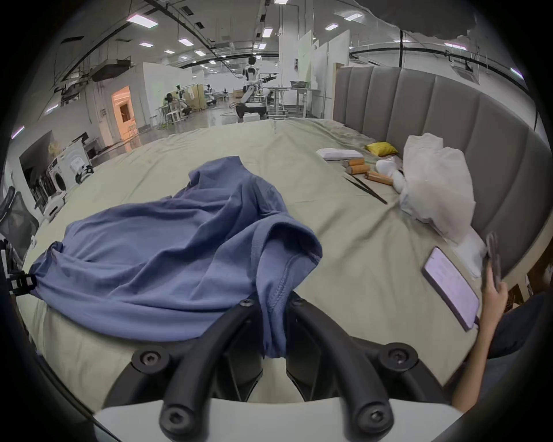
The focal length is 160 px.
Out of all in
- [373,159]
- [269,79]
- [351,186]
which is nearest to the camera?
[351,186]

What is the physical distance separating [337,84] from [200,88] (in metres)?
6.485

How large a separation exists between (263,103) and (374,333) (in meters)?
4.218

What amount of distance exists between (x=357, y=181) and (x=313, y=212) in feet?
0.545

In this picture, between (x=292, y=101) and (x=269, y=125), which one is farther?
(x=292, y=101)

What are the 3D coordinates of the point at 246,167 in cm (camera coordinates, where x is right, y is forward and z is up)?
(-7.3, 38.2, 13.3)

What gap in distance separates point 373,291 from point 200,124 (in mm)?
4630

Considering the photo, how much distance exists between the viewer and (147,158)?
0.514 metres

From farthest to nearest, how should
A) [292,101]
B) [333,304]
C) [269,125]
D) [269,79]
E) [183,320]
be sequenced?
[292,101], [269,79], [269,125], [333,304], [183,320]

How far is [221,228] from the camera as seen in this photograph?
0.624 feet

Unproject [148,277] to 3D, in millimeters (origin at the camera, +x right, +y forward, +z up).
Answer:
(-152, 148, -66)

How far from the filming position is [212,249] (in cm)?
18.9

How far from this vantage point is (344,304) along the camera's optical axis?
16.1 centimetres

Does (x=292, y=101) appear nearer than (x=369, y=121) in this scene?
No

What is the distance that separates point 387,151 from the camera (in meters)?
0.454

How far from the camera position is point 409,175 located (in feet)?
0.811

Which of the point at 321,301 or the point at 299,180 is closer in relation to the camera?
the point at 321,301

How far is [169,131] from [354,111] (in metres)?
4.677

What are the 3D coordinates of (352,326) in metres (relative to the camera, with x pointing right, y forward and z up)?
(0.082, 0.142, -0.115)

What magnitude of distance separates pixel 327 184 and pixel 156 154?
67.9 cm

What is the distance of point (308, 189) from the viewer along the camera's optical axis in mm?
313

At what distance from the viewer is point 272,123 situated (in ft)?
2.400

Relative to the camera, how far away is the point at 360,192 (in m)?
0.311
